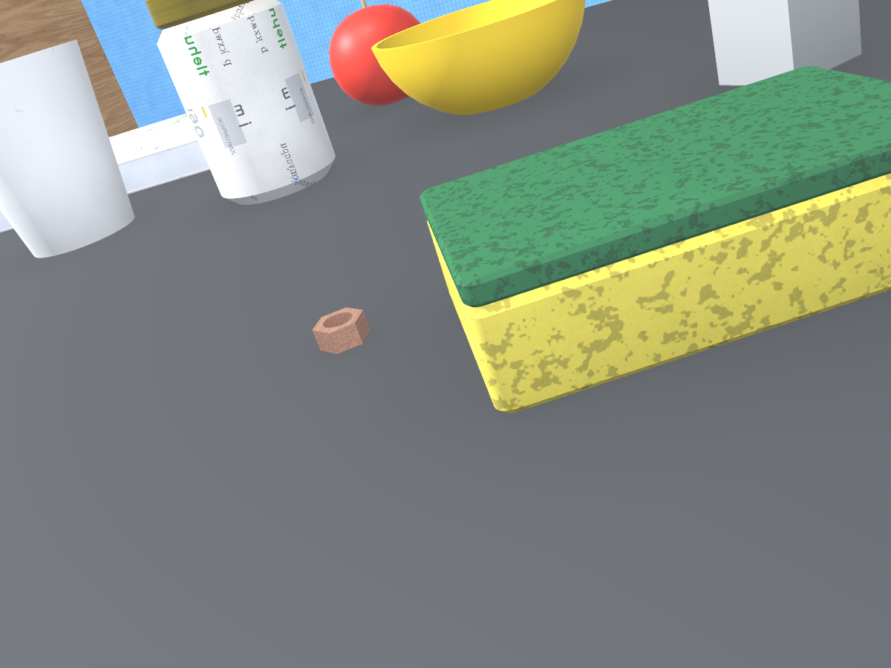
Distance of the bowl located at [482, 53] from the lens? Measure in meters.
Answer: 0.39 meters
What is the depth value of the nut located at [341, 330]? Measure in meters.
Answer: 0.22 meters
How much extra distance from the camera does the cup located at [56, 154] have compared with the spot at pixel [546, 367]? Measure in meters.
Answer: 0.24 meters
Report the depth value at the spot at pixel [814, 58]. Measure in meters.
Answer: 0.31 meters
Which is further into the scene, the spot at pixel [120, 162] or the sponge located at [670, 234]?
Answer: the spot at pixel [120, 162]
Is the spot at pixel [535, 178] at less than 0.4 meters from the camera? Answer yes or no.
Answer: yes
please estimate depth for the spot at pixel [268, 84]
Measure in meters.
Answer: 0.37 meters
